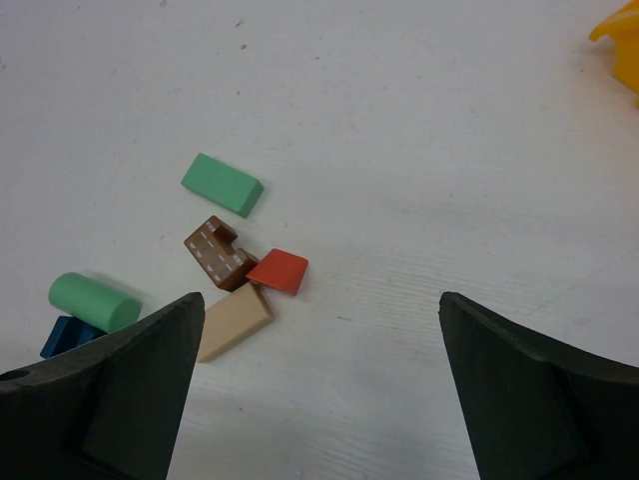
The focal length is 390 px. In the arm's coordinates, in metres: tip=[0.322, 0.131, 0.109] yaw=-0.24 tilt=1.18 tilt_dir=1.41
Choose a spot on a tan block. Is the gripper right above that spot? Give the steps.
Tan block: pixel (243, 312)
Spot straight below the gripper: (359, 323)
Gap right in the picture ≈ -0.077 m
Gap up in the picture ≈ 0.008 m
Picture right, in the arm's axes = (cos(yaw), sin(yaw)) = (cos(-0.24), sin(-0.24)) = (0.971, -0.238)
Picture up, in the arm's axes = (-sin(yaw), cos(yaw)) = (0.238, 0.971)
Move = gap right * picture right + gap up * picture up = -0.077 * (0.971, -0.238) + 0.008 * (0.238, 0.971) = (-0.073, 0.026) m
Goal = tip + move = (0.322, 0.131) + (-0.073, 0.026) = (0.249, 0.157) m
Length of the move = sqrt((-0.073)^2 + 0.026^2) = 0.077 m
Lined up (within 0.02 m)? 0.077 >= 0.02, so no
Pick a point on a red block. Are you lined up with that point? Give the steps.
Red block: pixel (281, 270)
Spot straight below the gripper: (359, 323)
Gap right in the picture ≈ -0.051 m
Gap up in the picture ≈ 0.035 m
Picture right, in the arm's axes = (cos(yaw), sin(yaw)) = (cos(-0.24), sin(-0.24)) = (0.971, -0.238)
Picture up, in the arm's axes = (-sin(yaw), cos(yaw)) = (0.238, 0.971)
Move = gap right * picture right + gap up * picture up = -0.051 * (0.971, -0.238) + 0.035 * (0.238, 0.971) = (-0.041, 0.046) m
Goal = tip + move = (0.322, 0.131) + (-0.041, 0.046) = (0.281, 0.177) m
Length of the move = sqrt((-0.041)^2 + 0.046^2) = 0.062 m
Lined up (within 0.02 m)? 0.062 >= 0.02, so no
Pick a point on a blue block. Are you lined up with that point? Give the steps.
Blue block: pixel (70, 334)
Spot straight below the gripper: (359, 323)
Gap right in the picture ≈ -0.198 m
Gap up in the picture ≈ -0.006 m
Picture right, in the arm's axes = (cos(yaw), sin(yaw)) = (cos(-0.24), sin(-0.24)) = (0.971, -0.238)
Picture up, in the arm's axes = (-sin(yaw), cos(yaw)) = (0.238, 0.971)
Move = gap right * picture right + gap up * picture up = -0.198 * (0.971, -0.238) + (-0.006) * (0.238, 0.971) = (-0.194, 0.041) m
Goal = tip + move = (0.322, 0.131) + (-0.194, 0.041) = (0.128, 0.172) m
Length of the move = sqrt((-0.194)^2 + 0.041^2) = 0.198 m
Lined up (within 0.02 m)? 0.198 >= 0.02, so no
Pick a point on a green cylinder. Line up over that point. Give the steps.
Green cylinder: pixel (101, 305)
Spot straight below the gripper: (359, 323)
Gap right in the picture ≈ -0.174 m
Gap up in the picture ≈ 0.012 m
Picture right, in the arm's axes = (cos(yaw), sin(yaw)) = (cos(-0.24), sin(-0.24)) = (0.971, -0.238)
Picture up, in the arm's axes = (-sin(yaw), cos(yaw)) = (0.238, 0.971)
Move = gap right * picture right + gap up * picture up = -0.174 * (0.971, -0.238) + 0.012 * (0.238, 0.971) = (-0.166, 0.053) m
Goal = tip + move = (0.322, 0.131) + (-0.166, 0.053) = (0.156, 0.184) m
Length of the move = sqrt((-0.166)^2 + 0.053^2) = 0.174 m
Lined up to begin with (within 0.02 m)? 0.174 >= 0.02, so no
